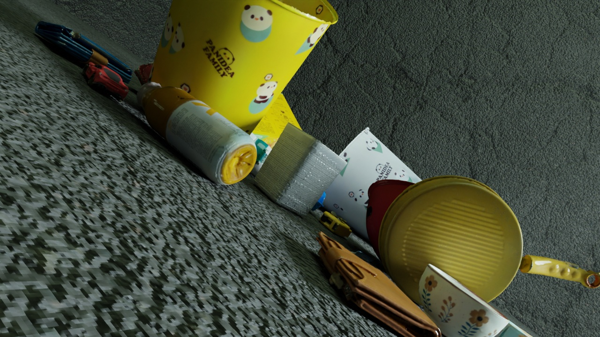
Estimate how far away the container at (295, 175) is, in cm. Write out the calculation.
Edges: (318, 140), (276, 203)
Real span ≈ 12.1 cm
Span in the image = √((318 − 276)² + (203 − 140)²) = 76 px
Focal length ≈ 430 px
Depth = focal length × real span ÷ span in the image = 430 × 12.1 ÷ 76 = 68.5 cm
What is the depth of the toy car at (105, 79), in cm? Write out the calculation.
Edges: (84, 68), (127, 94)
Real span ≈ 7.1 cm
Span in the image = √((127 − 84)² + (94 − 68)²) = 50 px
Depth = focal length × real span ÷ span in the image = 430 × 7.1 ÷ 50 = 61.1 cm
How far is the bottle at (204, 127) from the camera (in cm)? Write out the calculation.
Edges: (141, 86), (249, 173)
Real span ≈ 17.1 cm
Span in the image = √((249 − 141)² + (173 − 86)²) = 139 px
Depth = focal length × real span ÷ span in the image = 430 × 17.1 ÷ 139 = 52.9 cm
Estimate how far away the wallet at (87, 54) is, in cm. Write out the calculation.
Edges: (37, 23), (131, 79)
Real span ≈ 18.0 cm
Span in the image = √((131 − 37)² + (79 − 23)²) = 109 px
Depth = focal length × real span ÷ span in the image = 430 × 18.0 ÷ 109 = 71.0 cm
